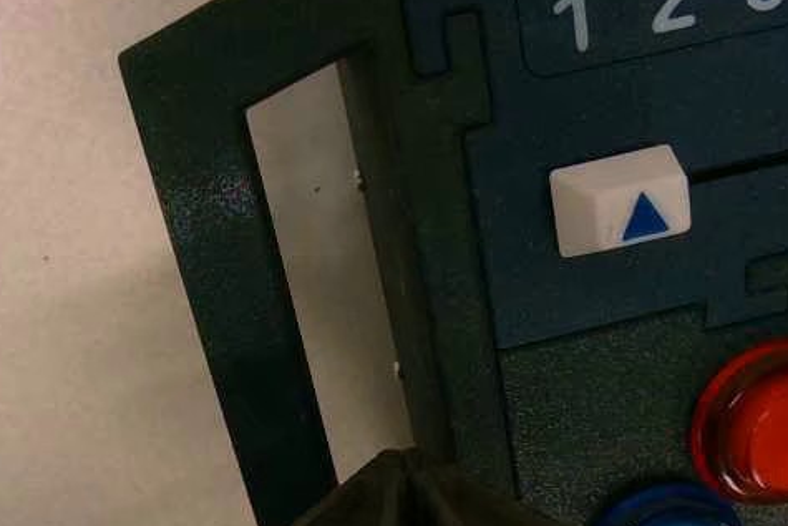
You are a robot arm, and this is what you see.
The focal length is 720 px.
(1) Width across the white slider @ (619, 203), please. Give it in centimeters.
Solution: 1.4 centimeters.
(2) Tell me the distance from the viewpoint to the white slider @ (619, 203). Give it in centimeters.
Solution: 10.8 centimeters.
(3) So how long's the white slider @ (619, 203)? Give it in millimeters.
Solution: 20 millimeters.
